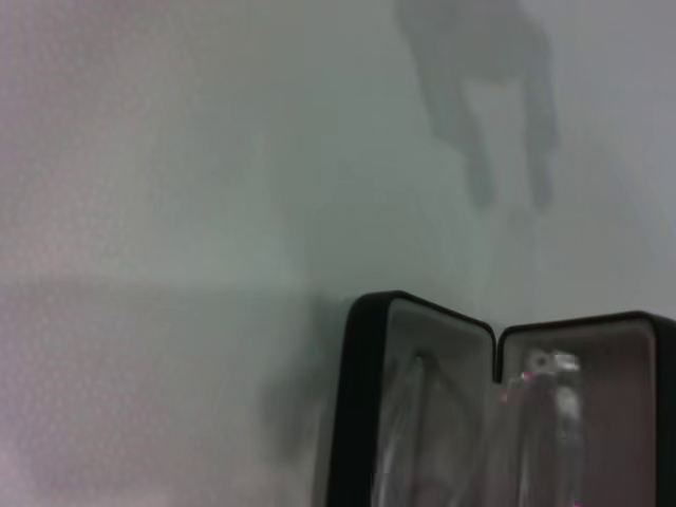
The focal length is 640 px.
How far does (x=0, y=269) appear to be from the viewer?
0.455 ft

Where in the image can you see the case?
(356, 402)

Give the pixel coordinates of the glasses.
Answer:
[549, 417]
